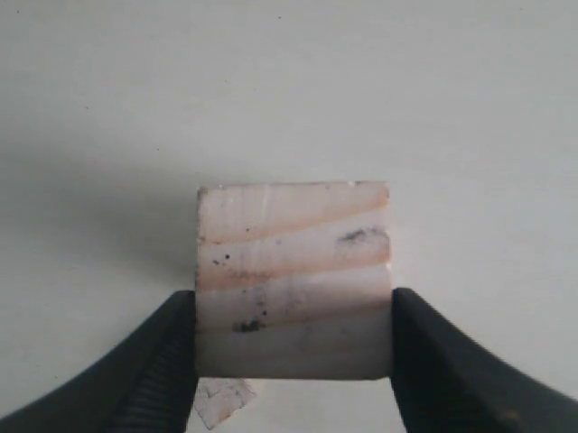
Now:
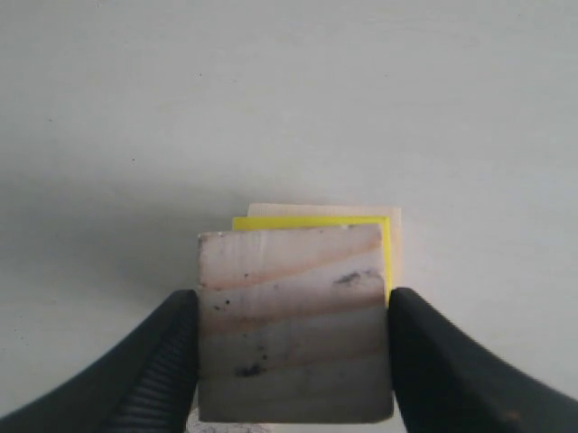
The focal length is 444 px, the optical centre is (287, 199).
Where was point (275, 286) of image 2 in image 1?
[282, 241]
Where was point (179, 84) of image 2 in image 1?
[205, 87]
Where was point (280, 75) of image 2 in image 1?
[295, 88]
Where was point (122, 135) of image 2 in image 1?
[150, 127]
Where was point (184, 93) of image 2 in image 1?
[209, 96]
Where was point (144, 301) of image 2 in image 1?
[153, 276]
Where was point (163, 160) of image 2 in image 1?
[184, 152]
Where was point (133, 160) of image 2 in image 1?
[157, 150]
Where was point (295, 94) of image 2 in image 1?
[307, 106]
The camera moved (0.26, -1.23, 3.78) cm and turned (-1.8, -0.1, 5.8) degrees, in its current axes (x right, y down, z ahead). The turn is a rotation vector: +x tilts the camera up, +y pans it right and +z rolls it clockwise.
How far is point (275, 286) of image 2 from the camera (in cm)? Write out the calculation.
Same point in image 1: (282, 241)
Lens distortion: small
Without the rotation = (282, 241) rotated by (1.8, 0.1, -5.8) degrees = (286, 227)
Parallax in y = 227 - 286 = -59 px
Pixels from centre = 227 - 199 = 28 px
Depth = (focal length × move down - pixels from centre × move ahead) / parallax = (444 × (-1.23) - 28 × 3.78) / (-59) = (-546.12 - 105.84) / (-59) = -651.96 / (-59) = 11.1 cm
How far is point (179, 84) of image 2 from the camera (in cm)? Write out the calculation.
Same point in image 1: (205, 87)
Lens distortion: small
Without the rotation = (205, 87) rotated by (1.8, 0.1, -5.8) degrees = (193, 81)
Parallax in x = 193 - 179 = 14 px
Pixels from centre = 193 - 287 = -94 px
Depth = (focal length × move right - pixels from centre × move ahead) / parallax = (444 × 0.26 - (-94) × 3.78) / 14 = (115.44 - (-355.32)) / 14 = 470.76 / 14 = 33.6 cm
